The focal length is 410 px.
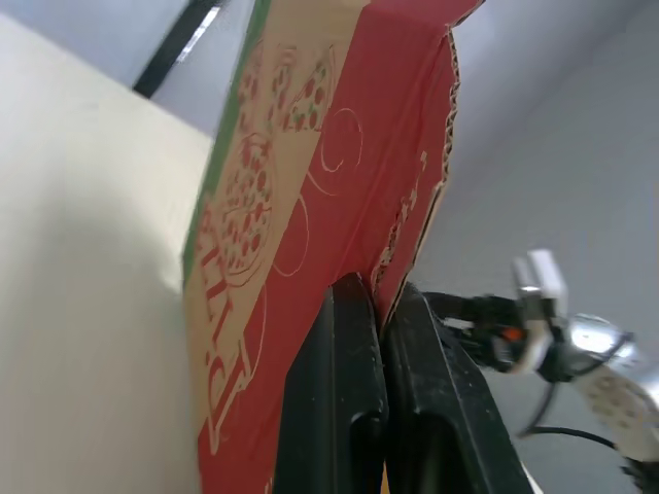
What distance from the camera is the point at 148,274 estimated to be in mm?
324

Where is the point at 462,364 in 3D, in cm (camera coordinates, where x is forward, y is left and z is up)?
(6.5, -2.1, -1.9)

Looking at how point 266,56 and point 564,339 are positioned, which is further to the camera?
point 564,339

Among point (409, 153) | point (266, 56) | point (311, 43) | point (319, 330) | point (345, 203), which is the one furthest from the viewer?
point (266, 56)

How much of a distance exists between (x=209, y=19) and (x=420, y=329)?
0.793 m

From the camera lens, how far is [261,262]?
0.561ft

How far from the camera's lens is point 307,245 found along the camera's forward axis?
0.442 ft

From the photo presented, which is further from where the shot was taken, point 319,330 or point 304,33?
point 304,33

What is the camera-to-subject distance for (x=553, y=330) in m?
0.315

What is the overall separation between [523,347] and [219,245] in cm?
24.4

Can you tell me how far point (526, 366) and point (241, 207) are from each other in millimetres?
255

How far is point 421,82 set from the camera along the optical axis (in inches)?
3.54

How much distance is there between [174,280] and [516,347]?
28.4 cm

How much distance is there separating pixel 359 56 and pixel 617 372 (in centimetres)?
34.4

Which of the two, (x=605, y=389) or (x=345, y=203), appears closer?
(x=345, y=203)

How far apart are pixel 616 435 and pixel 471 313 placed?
160 mm

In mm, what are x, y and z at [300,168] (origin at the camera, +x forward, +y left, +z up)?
(153, 12, 30)

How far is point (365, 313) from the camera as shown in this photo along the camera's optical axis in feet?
0.237

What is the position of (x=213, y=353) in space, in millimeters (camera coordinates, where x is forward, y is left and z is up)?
(208, 61, -54)

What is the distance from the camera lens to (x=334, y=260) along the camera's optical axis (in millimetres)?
116

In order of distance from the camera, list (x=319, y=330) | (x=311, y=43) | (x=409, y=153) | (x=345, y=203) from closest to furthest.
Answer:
(x=319, y=330) → (x=409, y=153) → (x=345, y=203) → (x=311, y=43)

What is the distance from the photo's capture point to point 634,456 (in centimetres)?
33.3

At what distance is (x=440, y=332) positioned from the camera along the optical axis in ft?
0.229
